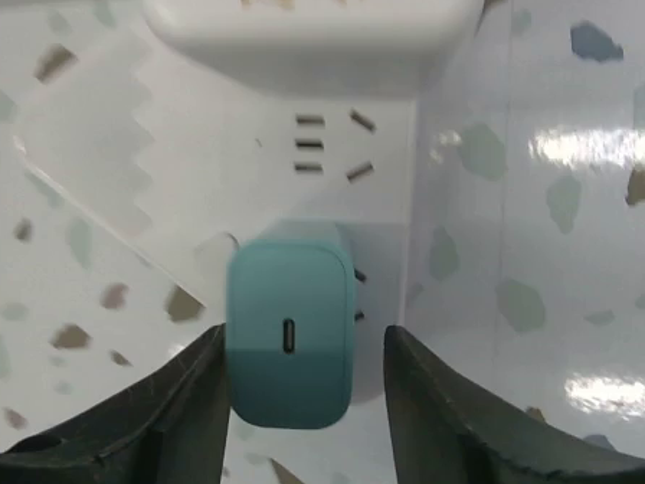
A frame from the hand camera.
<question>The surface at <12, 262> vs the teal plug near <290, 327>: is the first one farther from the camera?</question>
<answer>yes</answer>
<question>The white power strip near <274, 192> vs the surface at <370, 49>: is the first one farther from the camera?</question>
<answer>yes</answer>
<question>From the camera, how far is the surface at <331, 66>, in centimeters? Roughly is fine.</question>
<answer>11 centimeters</answer>
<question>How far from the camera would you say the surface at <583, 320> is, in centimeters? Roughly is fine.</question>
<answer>18 centimeters</answer>
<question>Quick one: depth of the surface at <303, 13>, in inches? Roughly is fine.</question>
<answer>4 inches</answer>
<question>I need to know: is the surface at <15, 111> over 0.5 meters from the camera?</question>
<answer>no</answer>
